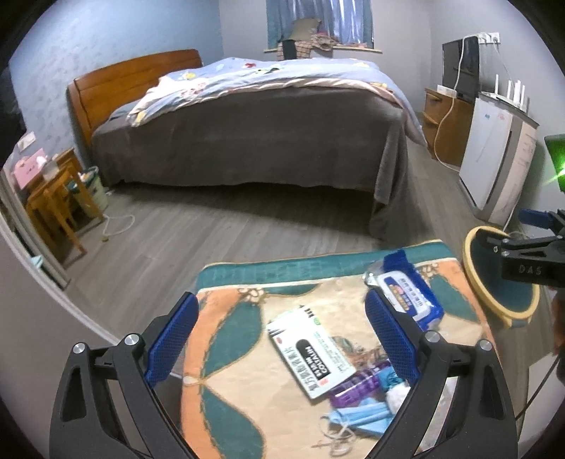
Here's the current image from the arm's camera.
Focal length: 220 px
Checking: how far is point (149, 103) from my camera right now (millimeters)? Digits only. -> 831
Give the pixel coordinates of a bed. -> (254, 124)
